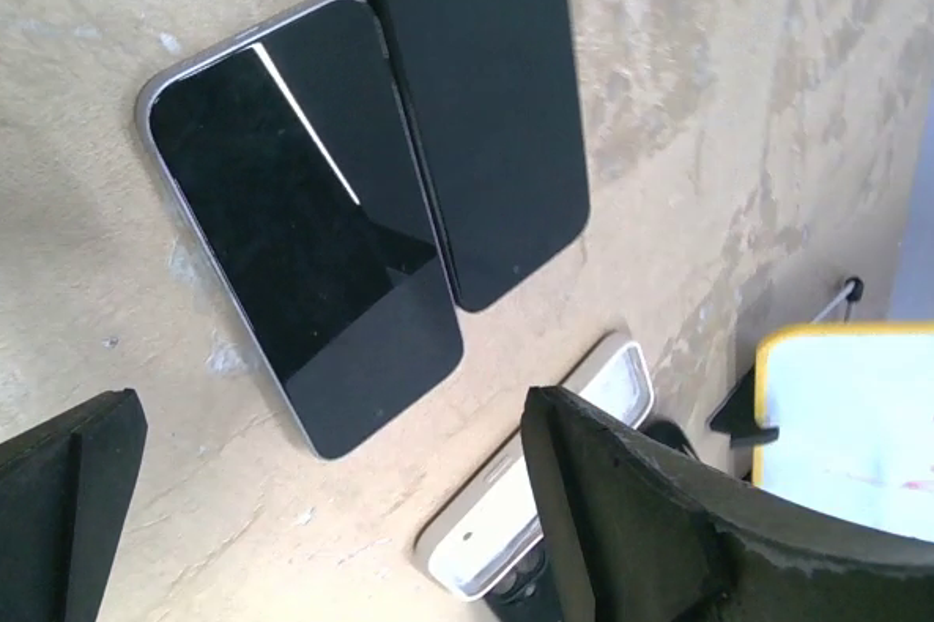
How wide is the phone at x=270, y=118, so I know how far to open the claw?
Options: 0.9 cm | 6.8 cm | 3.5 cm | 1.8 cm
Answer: 6.8 cm
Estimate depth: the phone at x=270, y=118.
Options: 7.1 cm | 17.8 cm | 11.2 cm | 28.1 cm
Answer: 17.8 cm
